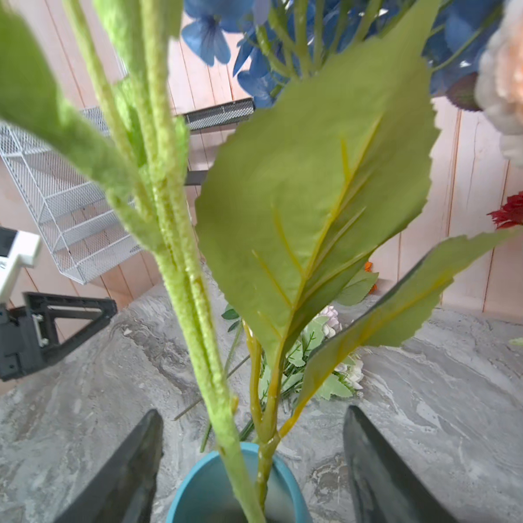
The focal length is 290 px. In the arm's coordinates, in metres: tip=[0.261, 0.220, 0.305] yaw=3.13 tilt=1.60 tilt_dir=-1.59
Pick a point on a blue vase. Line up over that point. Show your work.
Blue vase: at (205, 502)
Spot straight below the gripper: below the picture
Gap right in the picture ≈ -0.046 m
Gap up in the picture ≈ 0.034 m
Picture right, in the arm's axes = (cos(yaw), sin(yaw)) = (cos(3.13), sin(3.13)) = (-1.000, 0.012)
Picture up, in the arm's axes = (-sin(yaw), cos(yaw)) = (-0.012, -1.000)
Move = gap right × picture right + gap up × picture up = -0.046 × (-1.000, 0.012) + 0.034 × (-0.012, -1.000) = (0.046, -0.035) m
Target = tip + move = (0.261, 0.220) + (0.046, -0.035) = (0.307, 0.185) m
Distance to move = √(0.046² + (-0.035)²) = 0.058 m
Lined up before moving (within 0.02 m)? 0.058 ≥ 0.02, so no
